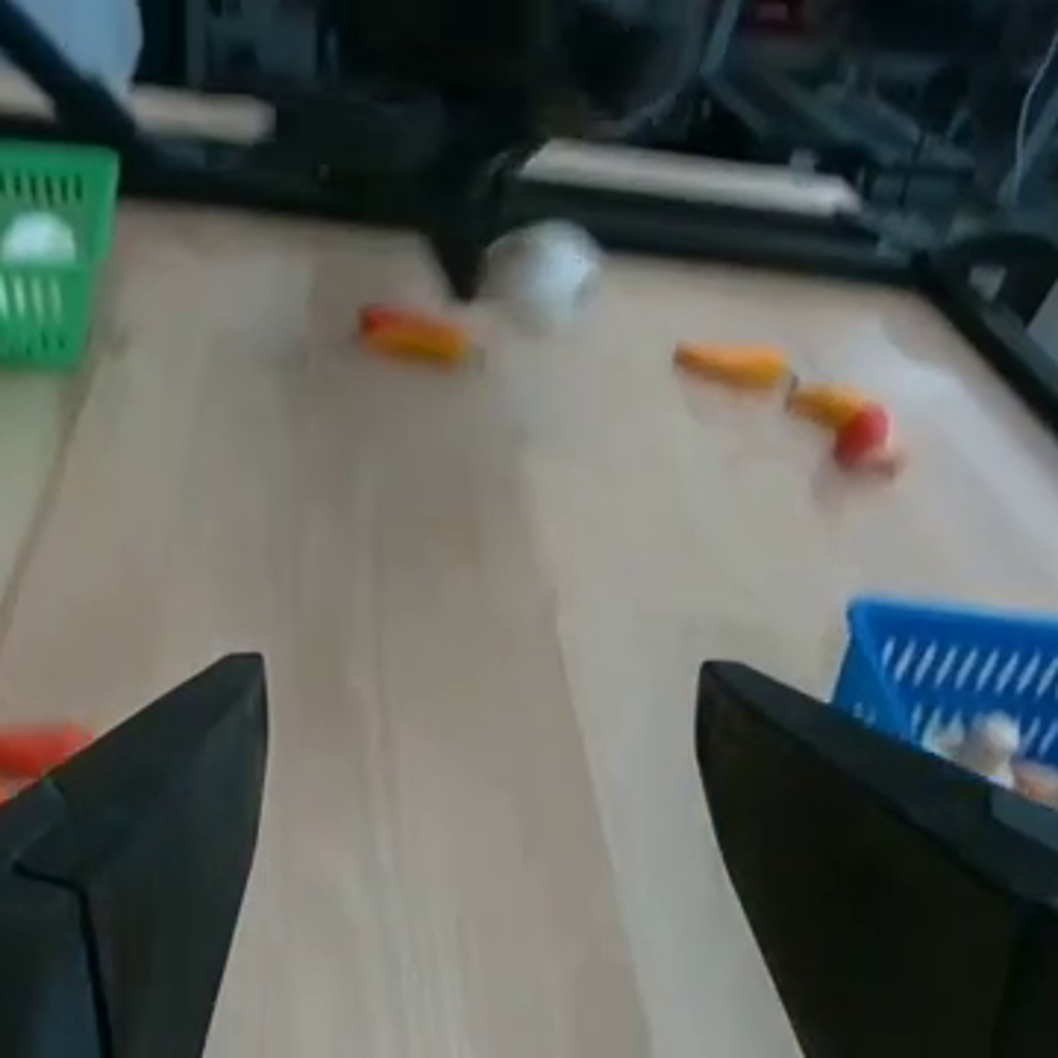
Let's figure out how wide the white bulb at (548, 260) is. Maybe 1.8 inches.
